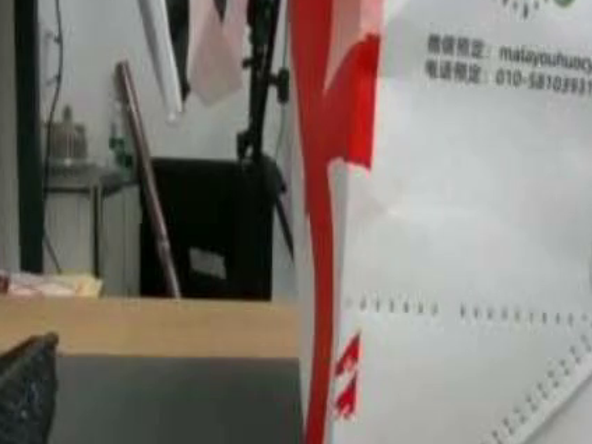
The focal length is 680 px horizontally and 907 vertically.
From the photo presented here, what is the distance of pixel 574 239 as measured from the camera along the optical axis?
0.229m

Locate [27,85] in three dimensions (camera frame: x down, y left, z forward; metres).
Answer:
(-0.202, 0.540, 1.355)

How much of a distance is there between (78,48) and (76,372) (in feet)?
7.022

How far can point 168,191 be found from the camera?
107.01 inches

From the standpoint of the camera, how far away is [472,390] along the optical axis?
0.231m

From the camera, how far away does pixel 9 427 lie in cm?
10.0

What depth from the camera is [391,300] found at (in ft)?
0.750

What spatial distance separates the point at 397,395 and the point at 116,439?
246mm

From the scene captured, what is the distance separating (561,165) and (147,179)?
2.446 metres

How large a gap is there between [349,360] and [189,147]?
253.1 centimetres

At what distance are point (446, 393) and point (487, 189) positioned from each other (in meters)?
0.054

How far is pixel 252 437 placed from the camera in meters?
0.431

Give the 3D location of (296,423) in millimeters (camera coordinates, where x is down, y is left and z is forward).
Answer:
(104, 1, 455)

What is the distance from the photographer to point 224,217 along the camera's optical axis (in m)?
2.662

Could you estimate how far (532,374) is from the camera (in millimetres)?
231

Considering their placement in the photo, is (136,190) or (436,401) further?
(136,190)

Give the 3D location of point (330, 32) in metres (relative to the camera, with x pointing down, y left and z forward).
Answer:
(-0.052, -0.012, 0.255)

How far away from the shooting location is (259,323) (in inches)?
28.79

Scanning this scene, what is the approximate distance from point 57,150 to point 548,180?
5.998 feet

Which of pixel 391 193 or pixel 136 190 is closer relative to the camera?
pixel 391 193
